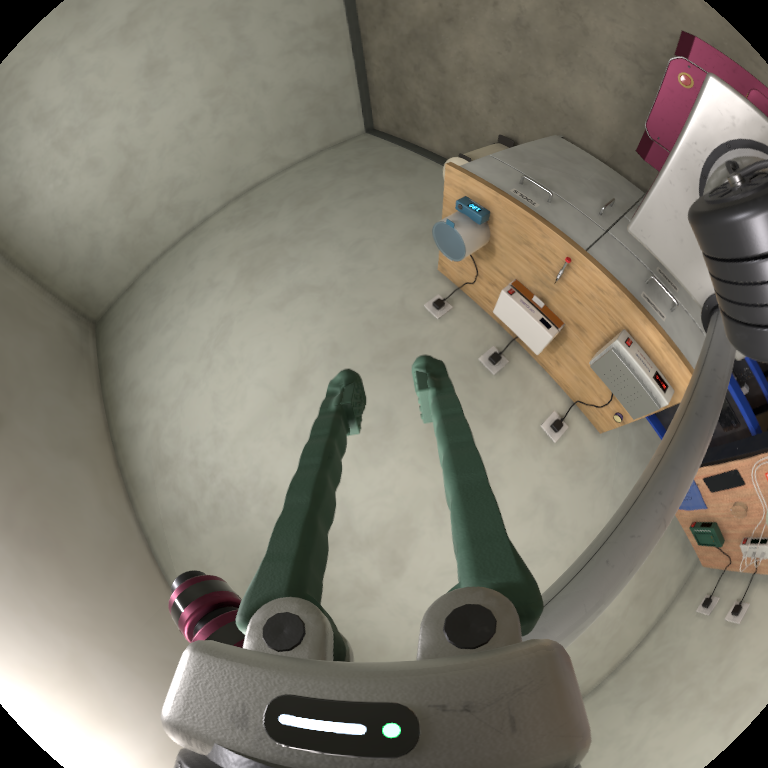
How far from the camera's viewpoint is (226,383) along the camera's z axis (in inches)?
43.99

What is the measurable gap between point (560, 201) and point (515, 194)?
141 millimetres

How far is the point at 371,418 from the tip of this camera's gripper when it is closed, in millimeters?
856

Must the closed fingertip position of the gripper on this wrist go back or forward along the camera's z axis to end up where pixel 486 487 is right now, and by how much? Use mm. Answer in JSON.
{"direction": "back", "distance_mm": 99}

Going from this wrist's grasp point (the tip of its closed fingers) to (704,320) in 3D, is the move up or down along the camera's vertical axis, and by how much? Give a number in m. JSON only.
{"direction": "up", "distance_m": 0.094}

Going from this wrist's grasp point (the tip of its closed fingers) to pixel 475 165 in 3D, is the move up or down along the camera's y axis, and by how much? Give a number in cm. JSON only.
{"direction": "up", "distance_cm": 65.3}

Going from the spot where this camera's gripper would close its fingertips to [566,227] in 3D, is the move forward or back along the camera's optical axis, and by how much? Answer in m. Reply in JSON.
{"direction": "forward", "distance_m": 0.429}

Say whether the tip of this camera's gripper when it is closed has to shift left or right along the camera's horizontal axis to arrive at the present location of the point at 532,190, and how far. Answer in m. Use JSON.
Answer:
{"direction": "right", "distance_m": 0.417}

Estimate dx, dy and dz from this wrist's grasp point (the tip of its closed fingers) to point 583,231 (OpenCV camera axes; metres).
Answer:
(0.519, -0.399, 0.423)

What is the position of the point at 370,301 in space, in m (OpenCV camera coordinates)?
(-0.054, -0.330, 1.174)

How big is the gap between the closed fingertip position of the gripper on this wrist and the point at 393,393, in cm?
87.0

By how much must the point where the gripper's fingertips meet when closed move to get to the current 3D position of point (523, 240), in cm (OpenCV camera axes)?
(38.1, -39.4, 52.9)

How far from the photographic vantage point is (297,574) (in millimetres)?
59

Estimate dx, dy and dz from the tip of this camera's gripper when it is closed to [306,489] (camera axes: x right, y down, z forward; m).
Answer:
(-0.027, 0.033, -0.086)

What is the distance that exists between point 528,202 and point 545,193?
0.312 feet

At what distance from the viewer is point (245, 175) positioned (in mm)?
1479

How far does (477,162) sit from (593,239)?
41.5cm

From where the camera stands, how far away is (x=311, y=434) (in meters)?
0.121

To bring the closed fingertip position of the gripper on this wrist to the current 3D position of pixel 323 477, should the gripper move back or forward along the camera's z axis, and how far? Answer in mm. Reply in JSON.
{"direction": "back", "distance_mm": 80}

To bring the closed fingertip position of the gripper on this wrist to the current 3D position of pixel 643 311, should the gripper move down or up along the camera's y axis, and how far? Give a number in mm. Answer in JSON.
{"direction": "up", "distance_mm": 169}
